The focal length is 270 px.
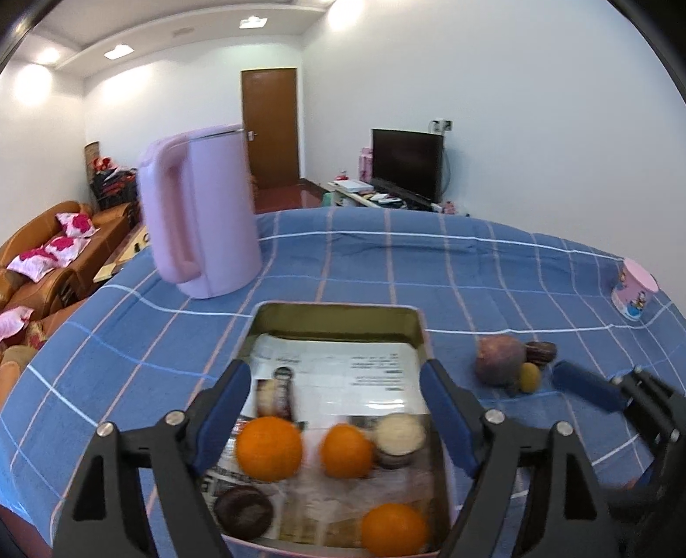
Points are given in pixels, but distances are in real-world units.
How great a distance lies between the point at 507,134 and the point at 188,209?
1.480 metres

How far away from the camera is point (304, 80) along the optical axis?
3.284 metres

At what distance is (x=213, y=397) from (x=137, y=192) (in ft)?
13.406

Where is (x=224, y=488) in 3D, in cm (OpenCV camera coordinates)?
(-7.8, 13.8, 12.3)

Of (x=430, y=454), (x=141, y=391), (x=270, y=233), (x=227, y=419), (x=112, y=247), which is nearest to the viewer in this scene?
(x=227, y=419)

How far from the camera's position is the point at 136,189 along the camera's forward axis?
2.735 metres

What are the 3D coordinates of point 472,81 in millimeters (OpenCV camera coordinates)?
(759, -1152, 1099)

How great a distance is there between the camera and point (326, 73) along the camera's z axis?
2.609m

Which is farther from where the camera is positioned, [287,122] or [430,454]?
[287,122]

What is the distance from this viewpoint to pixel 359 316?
243 mm

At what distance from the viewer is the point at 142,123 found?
2.552 m

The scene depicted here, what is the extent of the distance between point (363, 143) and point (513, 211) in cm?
168.2

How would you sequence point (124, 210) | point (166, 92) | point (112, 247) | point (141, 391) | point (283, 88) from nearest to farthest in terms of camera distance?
point (141, 391) < point (112, 247) < point (124, 210) < point (166, 92) < point (283, 88)

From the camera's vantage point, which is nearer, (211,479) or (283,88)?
(211,479)

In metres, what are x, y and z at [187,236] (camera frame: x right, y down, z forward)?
(-0.179, -0.051, 0.270)

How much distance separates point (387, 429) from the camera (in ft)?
0.491

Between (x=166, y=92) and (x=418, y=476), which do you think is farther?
(x=166, y=92)

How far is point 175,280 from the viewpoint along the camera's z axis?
0.248 m

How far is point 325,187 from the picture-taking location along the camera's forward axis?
3524 mm

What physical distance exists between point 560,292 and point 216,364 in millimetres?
504

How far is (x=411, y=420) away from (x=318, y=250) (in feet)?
0.959

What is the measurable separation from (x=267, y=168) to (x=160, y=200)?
163.04 inches

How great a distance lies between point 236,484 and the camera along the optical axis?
129 millimetres
